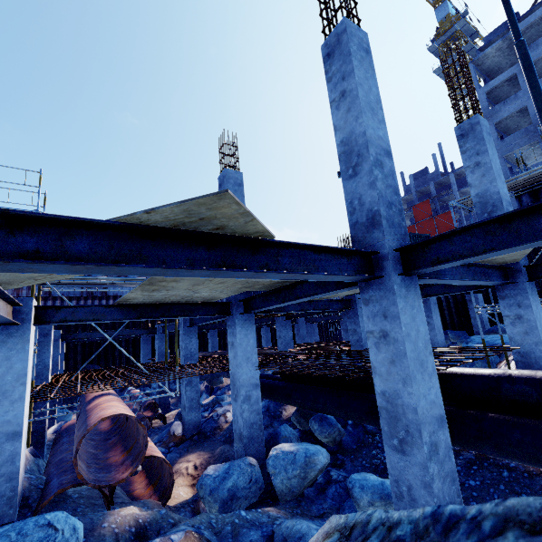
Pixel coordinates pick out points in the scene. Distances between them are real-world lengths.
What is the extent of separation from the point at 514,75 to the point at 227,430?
43.7 m

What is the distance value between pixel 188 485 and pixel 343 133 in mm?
10075

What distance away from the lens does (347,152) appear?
4.78 meters

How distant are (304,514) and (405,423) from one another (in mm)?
3434

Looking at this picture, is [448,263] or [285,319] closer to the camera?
[448,263]

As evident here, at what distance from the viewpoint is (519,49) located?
438 inches

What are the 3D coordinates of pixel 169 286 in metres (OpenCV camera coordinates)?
(-1.84, 0.29, 5.27)

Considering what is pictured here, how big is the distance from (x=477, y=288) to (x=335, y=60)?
661cm

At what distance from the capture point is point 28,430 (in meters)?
8.68

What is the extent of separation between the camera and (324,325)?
40953 mm

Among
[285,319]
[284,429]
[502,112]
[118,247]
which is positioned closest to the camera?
[118,247]

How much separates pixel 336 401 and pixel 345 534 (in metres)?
7.28

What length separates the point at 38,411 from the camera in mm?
8908

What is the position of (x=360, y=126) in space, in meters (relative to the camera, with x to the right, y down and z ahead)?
(1.41, -2.28, 4.57)

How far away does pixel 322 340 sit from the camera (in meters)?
40.1

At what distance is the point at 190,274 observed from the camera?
9.13ft

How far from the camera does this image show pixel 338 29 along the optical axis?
5.06 meters

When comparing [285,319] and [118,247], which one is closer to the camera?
[118,247]

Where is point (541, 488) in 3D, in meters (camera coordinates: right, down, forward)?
(4.66, 3.75, 4.97)

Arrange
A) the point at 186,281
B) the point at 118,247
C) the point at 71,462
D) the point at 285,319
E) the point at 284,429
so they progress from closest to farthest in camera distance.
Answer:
the point at 118,247 < the point at 186,281 < the point at 71,462 < the point at 284,429 < the point at 285,319

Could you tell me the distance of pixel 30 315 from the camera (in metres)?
5.72

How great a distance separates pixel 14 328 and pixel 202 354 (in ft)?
43.1

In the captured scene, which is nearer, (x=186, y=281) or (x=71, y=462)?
(x=186, y=281)
